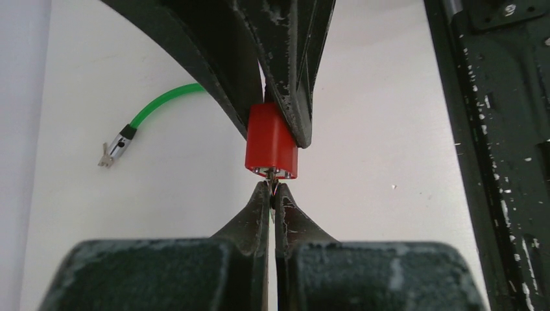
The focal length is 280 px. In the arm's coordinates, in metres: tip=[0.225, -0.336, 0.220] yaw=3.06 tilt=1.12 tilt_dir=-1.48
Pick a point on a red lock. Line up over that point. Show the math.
Red lock: pixel (272, 149)
Where the gripper would land: (330, 204)
Gap right in the picture ~ 0.010 m (as if seen from straight overhead; perspective puts the point's pixel left of the landing spot)
Gap up in the picture ~ 0.015 m
Picture right, in the arm's axes = (cos(yaw), sin(yaw)) = (cos(3.06), sin(3.06)) = (-0.997, 0.082)
Picture up, in the arm's axes = (-sin(yaw), cos(yaw)) = (-0.082, -0.997)
Move = gap right * picture right + gap up * picture up = 0.010 * (-0.997, 0.082) + 0.015 * (-0.082, -0.997) = (-0.011, -0.014) m
Goal = tip + move = (0.225, -0.336) + (-0.011, -0.014) = (0.214, -0.350) m
Length of the move = sqrt((-0.011)**2 + (-0.014)**2) = 0.018 m
Lined up already (within 0.02 m)? 0.018 < 0.02, so yes
